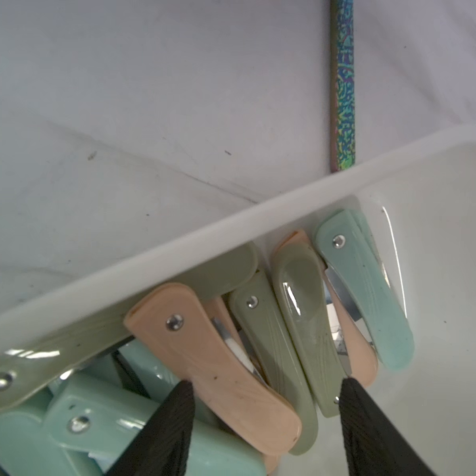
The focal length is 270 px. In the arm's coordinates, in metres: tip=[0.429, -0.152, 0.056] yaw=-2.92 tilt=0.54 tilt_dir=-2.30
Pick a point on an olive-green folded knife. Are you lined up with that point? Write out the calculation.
Olive-green folded knife: at (300, 313)
Where the gripper would land: (244, 372)
Gap right in the image ≈ 0.032 m
Gap up in the image ≈ 0.013 m
Image right, in the arm's axes = (cos(yaw), sin(yaw)) = (cos(-2.92), sin(-2.92)) = (-0.976, -0.220)
Image up, in the arm's axes = (-sin(yaw), cos(yaw)) = (0.220, -0.976)
Move = gap right · image right + gap up · image up = 0.032 · (-0.976, -0.220) + 0.013 · (0.220, -0.976) = (-0.028, -0.020) m
New position = tip + move = (0.429, -0.152) + (-0.028, -0.020) = (0.401, -0.172) m
Distance to move = √((-0.028)² + (-0.020)²) = 0.034 m
Lined up (within 0.02 m)? 0.034 ≥ 0.02, so no
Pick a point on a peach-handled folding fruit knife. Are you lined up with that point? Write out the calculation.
Peach-handled folding fruit knife: at (213, 359)
Where the gripper would land: (244, 372)
Gap right in the image ≈ -0.013 m
Gap up in the image ≈ 0.008 m
Image right, in the arm's axes = (cos(yaw), sin(yaw)) = (cos(-2.92), sin(-2.92)) = (-0.976, -0.220)
Image up, in the arm's axes = (-sin(yaw), cos(yaw)) = (0.220, -0.976)
Move = gap right · image right + gap up · image up = -0.013 · (-0.976, -0.220) + 0.008 · (0.220, -0.976) = (0.014, -0.005) m
New position = tip + move = (0.429, -0.152) + (0.014, -0.005) = (0.443, -0.157) m
Distance to move = √(0.014² + (-0.005)²) = 0.015 m
Lined up (within 0.02 m)? 0.015 < 0.02, so yes
